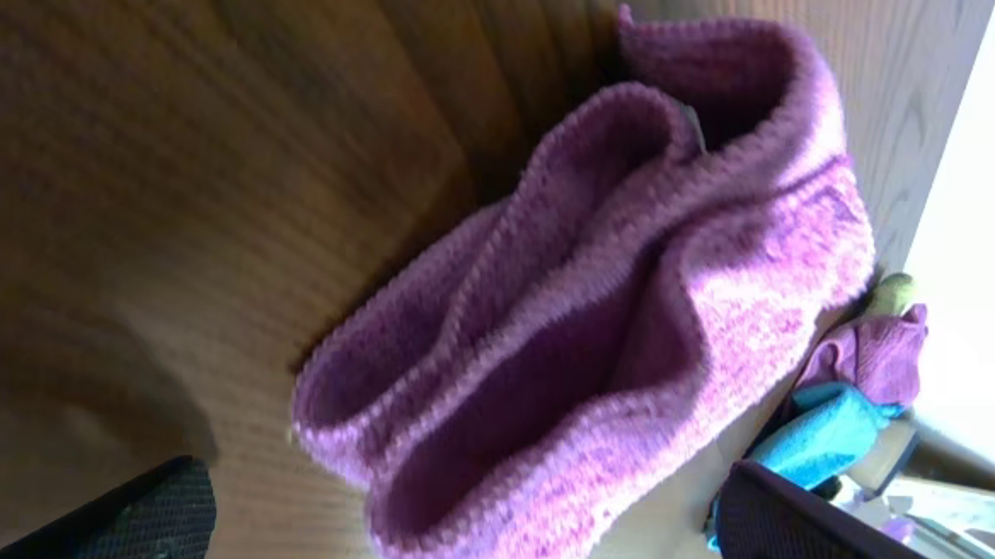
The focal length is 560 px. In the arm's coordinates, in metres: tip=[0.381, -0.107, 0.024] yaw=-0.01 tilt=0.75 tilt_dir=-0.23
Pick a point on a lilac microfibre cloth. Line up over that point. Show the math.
Lilac microfibre cloth: pixel (575, 340)
Spot straight below the gripper: (454, 486)
Gap right in the picture ≈ 0.026 m
Gap up in the picture ≈ 0.020 m
Picture right, in the arm's axes = (cos(yaw), sin(yaw)) = (cos(-0.01), sin(-0.01)) = (1.000, -0.010)
Picture up, in the arm's axes = (-sin(yaw), cos(yaw)) = (0.010, 1.000)
Move = gap right × picture right + gap up × picture up = 0.026 × (1.000, -0.010) + 0.020 × (0.010, 1.000) = (0.026, 0.020) m
Goal = tip + move = (0.381, -0.107) + (0.026, 0.020) = (0.407, -0.087) m
Distance to move = √(0.026² + 0.020²) = 0.033 m
Lined up before the move (within 0.02 m)? 0.033 ≥ 0.02, so no
